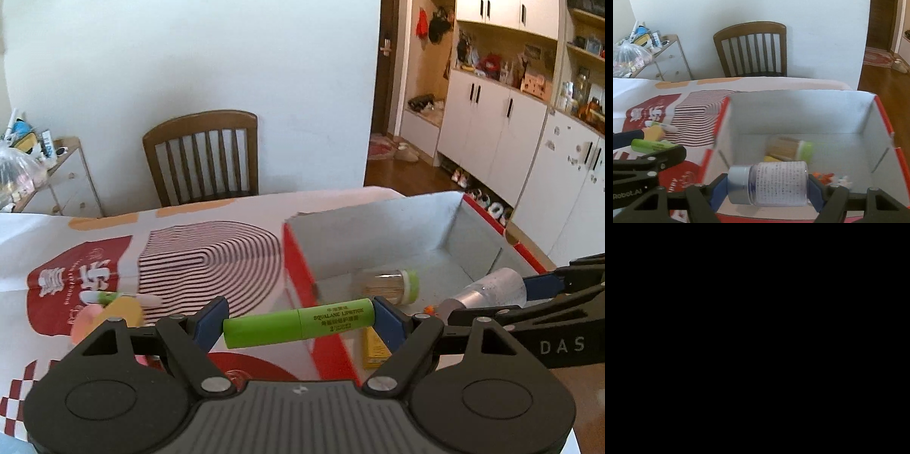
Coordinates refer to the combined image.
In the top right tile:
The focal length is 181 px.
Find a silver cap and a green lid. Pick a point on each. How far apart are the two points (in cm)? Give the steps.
Silver cap: pixel (740, 185), depth ≈ 12.2 cm
Green lid: pixel (807, 152), depth ≈ 29.9 cm
Offset across the image ≈ 8.6 cm
Depth offset = 29.9 - 12.2 = 17.7 cm
Distance = √(offset across the image² + depth offset²) = √(8.6² + 17.7²) = 19.7 cm
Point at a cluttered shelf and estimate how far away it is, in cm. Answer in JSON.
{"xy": [638, 47], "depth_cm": 71.8}
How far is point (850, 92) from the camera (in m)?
0.289
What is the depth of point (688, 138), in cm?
40.0
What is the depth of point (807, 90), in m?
0.300
